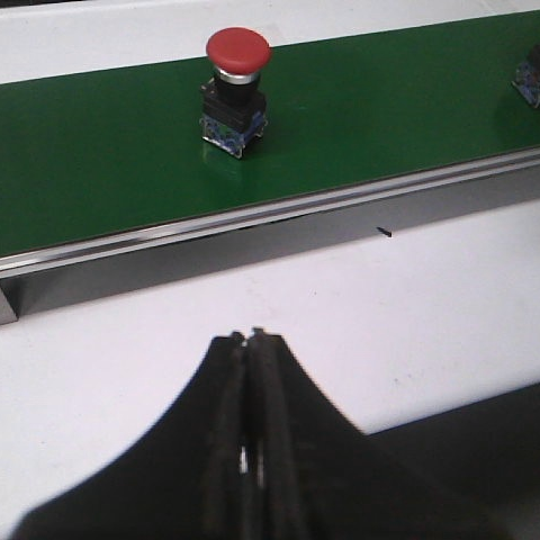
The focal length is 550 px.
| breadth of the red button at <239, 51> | 1.4 inches. |
